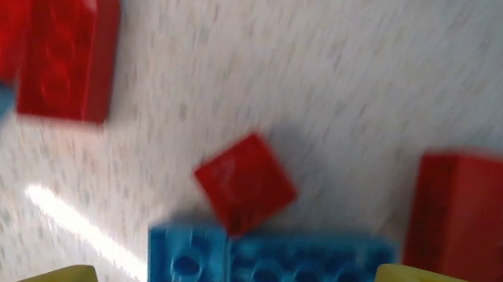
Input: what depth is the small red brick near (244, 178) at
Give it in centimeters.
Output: Approximately 13.9 centimeters
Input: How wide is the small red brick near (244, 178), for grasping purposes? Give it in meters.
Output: Approximately 0.032 meters
